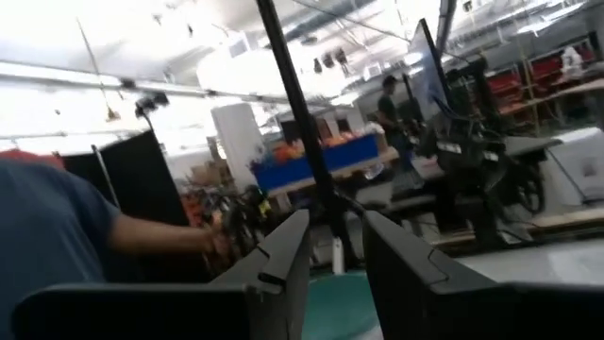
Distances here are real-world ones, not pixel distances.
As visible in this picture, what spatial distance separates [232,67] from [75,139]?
2.128 m

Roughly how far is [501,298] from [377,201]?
1.286m

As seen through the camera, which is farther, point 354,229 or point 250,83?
point 250,83

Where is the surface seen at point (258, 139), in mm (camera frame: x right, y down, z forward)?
(-556, -364, 3528)

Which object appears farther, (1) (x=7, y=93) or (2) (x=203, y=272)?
(1) (x=7, y=93)

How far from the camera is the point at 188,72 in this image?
4.269 meters

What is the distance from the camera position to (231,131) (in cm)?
352.8

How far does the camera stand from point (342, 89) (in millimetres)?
5008

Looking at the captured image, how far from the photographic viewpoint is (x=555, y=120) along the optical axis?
4.635 meters

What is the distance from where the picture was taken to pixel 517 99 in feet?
15.872

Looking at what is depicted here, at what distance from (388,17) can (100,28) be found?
3.899 m

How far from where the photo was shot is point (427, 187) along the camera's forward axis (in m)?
1.188

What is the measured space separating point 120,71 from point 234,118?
5.426 feet

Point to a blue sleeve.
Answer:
(92, 210)

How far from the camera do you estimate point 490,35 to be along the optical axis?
483.3 cm

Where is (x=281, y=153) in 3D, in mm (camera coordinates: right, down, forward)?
(-211, -149, 2640)

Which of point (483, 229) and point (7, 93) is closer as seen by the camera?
point (483, 229)

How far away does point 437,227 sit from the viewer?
1045 mm
